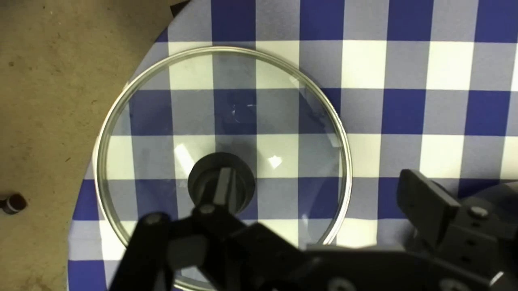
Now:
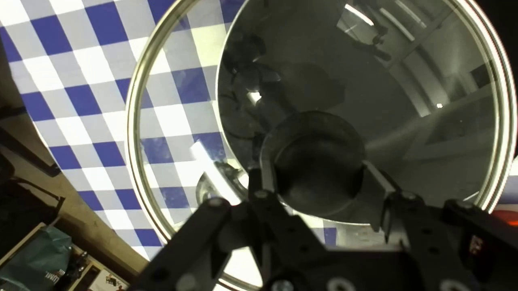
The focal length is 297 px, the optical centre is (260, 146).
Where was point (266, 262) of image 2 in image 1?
on the gripper
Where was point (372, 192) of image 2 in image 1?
on the gripper
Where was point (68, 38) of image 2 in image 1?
[179, 208]
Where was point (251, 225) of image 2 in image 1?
on the gripper
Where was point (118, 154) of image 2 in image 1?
out of view
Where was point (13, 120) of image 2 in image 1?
out of view
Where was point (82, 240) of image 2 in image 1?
out of view
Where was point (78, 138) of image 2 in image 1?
out of view
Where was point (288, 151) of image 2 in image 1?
moved
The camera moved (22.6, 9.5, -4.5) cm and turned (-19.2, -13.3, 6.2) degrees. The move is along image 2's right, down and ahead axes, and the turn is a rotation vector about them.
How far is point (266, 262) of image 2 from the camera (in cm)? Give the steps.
Same point in image 1: it moves with the camera, so can't triangulate
Depth: about 10.9 cm
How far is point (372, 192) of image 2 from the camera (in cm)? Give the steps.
Same point in image 1: it moves with the camera, so can't triangulate
Depth: about 14.5 cm
